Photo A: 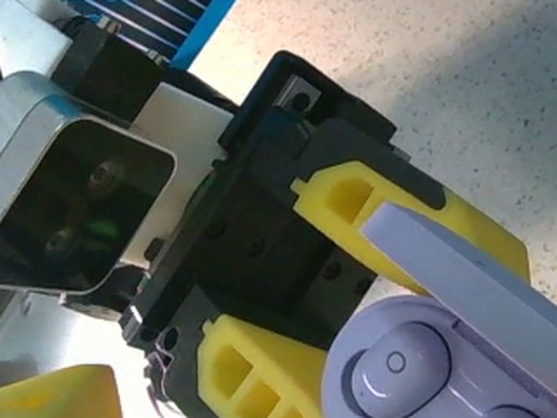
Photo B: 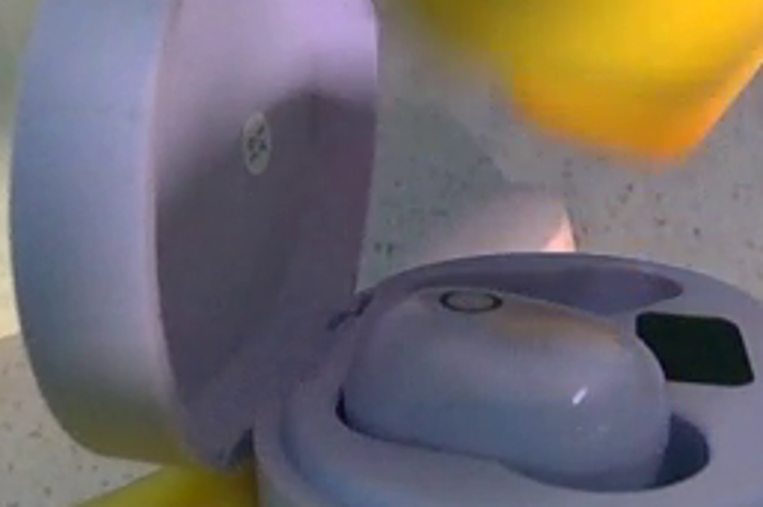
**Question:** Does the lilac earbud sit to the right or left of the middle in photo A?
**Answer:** right

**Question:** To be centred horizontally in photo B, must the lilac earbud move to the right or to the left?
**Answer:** left

